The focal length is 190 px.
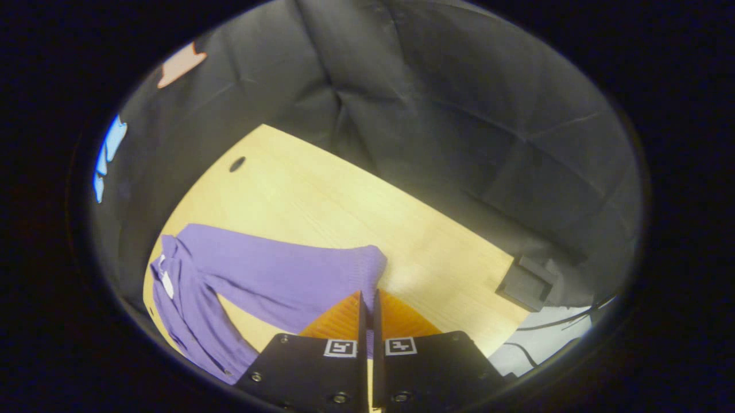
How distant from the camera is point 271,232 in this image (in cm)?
22.1

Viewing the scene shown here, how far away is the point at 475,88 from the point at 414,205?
328mm

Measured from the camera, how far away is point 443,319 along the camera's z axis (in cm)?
13.6

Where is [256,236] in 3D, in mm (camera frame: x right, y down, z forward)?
(-154, 38, 222)

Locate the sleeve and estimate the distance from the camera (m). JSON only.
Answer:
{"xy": [275, 275], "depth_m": 0.185}

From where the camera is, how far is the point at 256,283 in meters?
0.18

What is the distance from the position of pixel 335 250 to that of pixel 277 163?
224 millimetres

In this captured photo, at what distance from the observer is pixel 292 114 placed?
458mm

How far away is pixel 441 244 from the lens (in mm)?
175

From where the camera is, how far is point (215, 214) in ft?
0.87

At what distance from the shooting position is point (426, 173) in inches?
21.74

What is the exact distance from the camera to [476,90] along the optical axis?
0.810 ft

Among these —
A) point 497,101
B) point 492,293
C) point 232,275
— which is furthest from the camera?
point 497,101

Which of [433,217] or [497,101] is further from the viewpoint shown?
[497,101]

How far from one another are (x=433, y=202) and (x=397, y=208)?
19.07 inches

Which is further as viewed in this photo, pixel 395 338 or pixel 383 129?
pixel 383 129

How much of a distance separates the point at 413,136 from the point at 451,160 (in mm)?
130

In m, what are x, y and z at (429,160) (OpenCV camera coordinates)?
(0.182, -0.172, 0.499)
